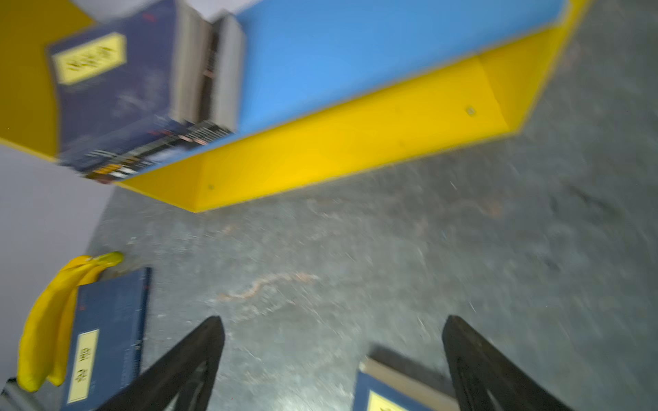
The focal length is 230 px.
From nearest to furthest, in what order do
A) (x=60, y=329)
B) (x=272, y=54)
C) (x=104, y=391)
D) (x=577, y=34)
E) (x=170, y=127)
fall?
(x=170, y=127) < (x=272, y=54) < (x=577, y=34) < (x=104, y=391) < (x=60, y=329)

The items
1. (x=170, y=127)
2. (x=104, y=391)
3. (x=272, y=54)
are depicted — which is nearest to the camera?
(x=170, y=127)

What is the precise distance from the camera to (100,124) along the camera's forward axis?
24.3cm

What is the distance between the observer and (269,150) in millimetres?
398

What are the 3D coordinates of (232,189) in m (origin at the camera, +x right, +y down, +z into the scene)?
(-0.172, -0.013, 0.400)

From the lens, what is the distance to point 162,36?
0.23 m

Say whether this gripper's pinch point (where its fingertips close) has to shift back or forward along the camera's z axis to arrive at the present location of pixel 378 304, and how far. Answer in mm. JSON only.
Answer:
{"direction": "forward", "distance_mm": 171}

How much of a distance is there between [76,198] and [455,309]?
804 mm

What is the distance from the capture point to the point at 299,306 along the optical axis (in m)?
0.30

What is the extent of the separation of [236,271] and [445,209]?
1.005 ft

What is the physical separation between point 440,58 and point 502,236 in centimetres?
18.0

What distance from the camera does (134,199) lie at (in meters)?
0.53

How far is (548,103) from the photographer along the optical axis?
26.8cm

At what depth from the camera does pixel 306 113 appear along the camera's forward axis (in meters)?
0.22

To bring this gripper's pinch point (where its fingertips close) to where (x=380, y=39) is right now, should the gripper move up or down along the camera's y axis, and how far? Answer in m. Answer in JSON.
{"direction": "up", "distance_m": 0.181}

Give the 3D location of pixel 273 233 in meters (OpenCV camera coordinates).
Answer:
(-0.088, 0.051, 0.351)

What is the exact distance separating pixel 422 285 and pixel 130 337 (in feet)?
1.52

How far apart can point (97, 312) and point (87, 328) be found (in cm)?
2.6

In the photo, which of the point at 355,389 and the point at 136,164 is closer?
the point at 355,389

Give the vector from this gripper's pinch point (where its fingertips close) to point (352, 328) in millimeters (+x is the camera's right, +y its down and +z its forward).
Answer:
(25, 91, 173)

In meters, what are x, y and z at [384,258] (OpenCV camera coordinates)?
(0.064, 0.069, 0.280)

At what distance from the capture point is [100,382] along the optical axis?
1.188ft

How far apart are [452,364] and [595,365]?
0.699 feet

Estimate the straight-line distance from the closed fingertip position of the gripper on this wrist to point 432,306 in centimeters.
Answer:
19.5

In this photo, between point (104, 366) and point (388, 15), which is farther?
point (104, 366)

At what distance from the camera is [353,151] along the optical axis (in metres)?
0.33

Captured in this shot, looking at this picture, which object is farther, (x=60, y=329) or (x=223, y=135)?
(x=60, y=329)
